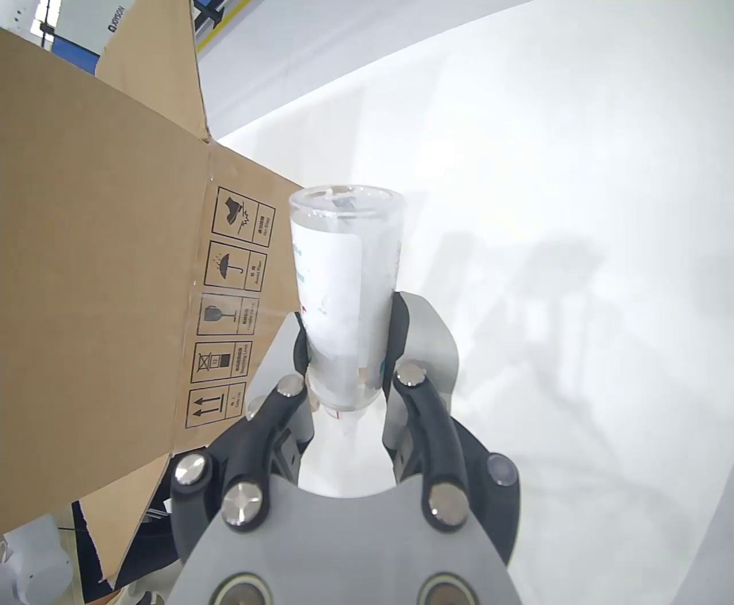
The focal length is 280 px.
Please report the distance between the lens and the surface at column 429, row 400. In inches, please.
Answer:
~2.9in
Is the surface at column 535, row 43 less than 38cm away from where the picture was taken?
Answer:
Yes
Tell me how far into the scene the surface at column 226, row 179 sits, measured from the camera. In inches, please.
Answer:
~7.6in
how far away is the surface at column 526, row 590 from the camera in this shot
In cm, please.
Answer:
~19.3cm
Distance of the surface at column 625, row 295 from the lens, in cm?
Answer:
~17.6cm
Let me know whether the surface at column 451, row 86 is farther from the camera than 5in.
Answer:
Yes
